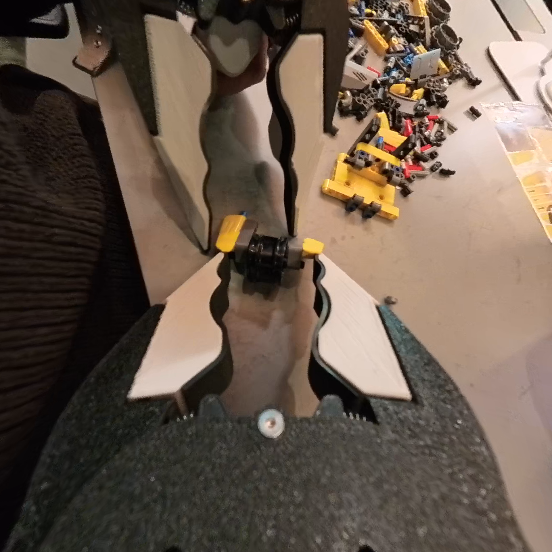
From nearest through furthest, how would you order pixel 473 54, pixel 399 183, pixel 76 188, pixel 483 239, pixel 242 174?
pixel 76 188 < pixel 242 174 < pixel 399 183 < pixel 483 239 < pixel 473 54

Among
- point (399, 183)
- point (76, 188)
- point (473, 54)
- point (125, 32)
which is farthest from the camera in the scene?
point (473, 54)

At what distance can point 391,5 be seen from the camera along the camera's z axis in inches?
11.09

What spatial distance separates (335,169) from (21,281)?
200mm

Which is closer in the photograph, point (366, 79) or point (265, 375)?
point (265, 375)

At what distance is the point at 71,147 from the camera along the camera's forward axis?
123 mm

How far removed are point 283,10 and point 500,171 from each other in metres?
0.299

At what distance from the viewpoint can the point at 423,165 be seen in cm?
22.4

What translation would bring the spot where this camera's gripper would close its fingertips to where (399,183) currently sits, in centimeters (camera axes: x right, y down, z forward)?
(10.8, -6.6, 5.0)

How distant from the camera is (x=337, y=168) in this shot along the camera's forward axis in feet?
0.628

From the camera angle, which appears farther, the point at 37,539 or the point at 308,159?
the point at 308,159

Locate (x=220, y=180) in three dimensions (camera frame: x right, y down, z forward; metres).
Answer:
(-0.041, -0.070, 0.169)

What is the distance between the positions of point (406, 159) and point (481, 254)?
0.115 metres

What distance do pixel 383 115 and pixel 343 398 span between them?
0.848 ft

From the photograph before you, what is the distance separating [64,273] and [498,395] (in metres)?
0.294

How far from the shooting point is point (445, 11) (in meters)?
0.302

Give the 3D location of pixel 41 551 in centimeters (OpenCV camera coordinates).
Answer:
(-3.8, 4.5, 3.8)

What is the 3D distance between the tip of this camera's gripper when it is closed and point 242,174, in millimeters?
71

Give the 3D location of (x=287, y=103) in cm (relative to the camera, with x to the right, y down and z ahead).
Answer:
(0.6, -8.7, 11.7)

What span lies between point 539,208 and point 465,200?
111 millimetres

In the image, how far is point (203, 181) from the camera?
0.405 ft

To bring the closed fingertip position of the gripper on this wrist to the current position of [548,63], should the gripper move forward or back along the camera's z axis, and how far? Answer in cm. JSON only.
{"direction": "forward", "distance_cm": 19.6}

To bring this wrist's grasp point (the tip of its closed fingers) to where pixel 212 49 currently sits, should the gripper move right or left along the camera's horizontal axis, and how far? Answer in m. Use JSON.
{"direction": "left", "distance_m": 0.033}

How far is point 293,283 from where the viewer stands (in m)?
0.163

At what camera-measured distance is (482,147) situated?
10.44 inches

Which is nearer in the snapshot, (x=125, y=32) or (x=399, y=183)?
(x=125, y=32)

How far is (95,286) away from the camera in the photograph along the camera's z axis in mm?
118
